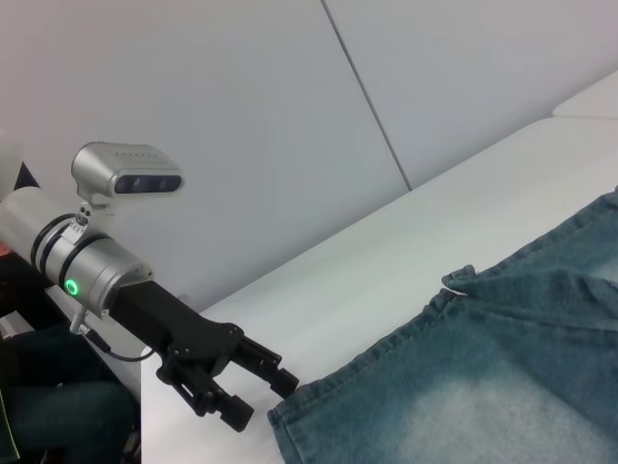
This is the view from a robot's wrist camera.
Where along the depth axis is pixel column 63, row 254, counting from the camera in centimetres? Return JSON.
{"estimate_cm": 50.9}
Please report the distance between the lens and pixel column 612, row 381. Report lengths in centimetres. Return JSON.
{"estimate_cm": 38.2}
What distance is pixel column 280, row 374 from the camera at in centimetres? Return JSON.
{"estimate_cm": 50.9}
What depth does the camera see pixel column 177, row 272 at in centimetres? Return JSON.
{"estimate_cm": 83.8}
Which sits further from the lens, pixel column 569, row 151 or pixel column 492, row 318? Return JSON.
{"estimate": "pixel column 569, row 151"}
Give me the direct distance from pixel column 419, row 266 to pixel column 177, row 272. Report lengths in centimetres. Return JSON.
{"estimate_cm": 33.0}
